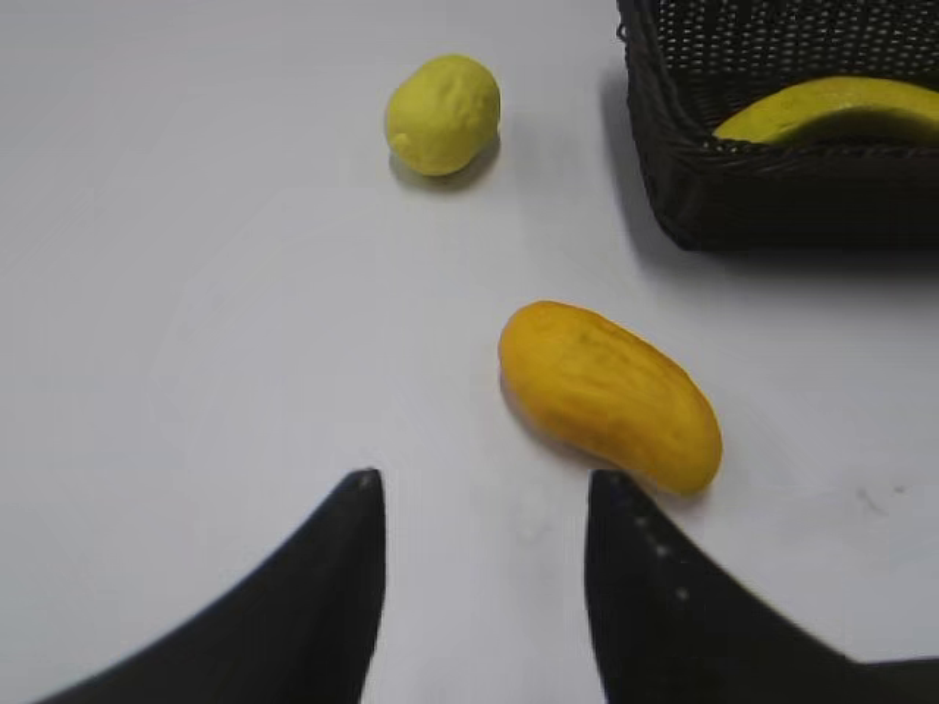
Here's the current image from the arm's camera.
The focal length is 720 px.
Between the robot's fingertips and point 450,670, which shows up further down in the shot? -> Point 450,670 is further down in the shot.
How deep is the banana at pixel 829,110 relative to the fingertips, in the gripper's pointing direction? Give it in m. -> It's 0.361 meters.
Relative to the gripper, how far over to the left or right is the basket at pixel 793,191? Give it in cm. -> 16.0 centimeters to the right.
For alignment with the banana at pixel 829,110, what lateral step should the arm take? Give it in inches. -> It's 8.3 inches to the right.
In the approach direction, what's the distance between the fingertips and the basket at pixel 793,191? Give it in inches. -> Still 10.8 inches.
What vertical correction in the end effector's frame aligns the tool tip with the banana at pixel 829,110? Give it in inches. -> It's 1.7 inches up in the gripper's frame.
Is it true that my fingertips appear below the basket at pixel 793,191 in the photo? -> Yes.
